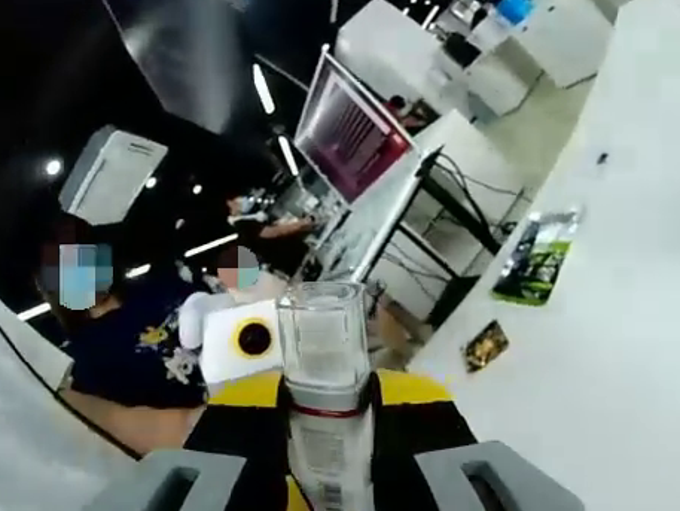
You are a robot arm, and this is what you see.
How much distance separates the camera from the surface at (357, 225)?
21.9 inches.
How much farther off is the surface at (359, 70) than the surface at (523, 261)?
159.3 inches.
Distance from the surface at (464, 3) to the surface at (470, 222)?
214.2 inches.
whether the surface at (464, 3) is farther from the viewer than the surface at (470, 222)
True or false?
True.
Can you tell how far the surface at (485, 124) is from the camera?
142.4 inches.
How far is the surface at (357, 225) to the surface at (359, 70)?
191.1 inches.
